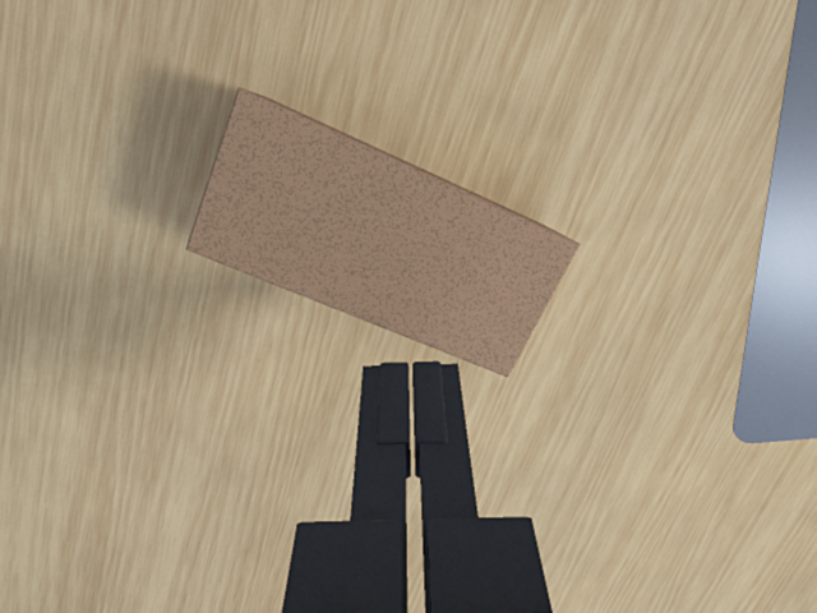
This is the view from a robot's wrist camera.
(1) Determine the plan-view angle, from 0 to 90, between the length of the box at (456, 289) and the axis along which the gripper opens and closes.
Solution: ~25°
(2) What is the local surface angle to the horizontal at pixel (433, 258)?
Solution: ~0°
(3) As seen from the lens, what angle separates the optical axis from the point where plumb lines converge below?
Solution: ~18°
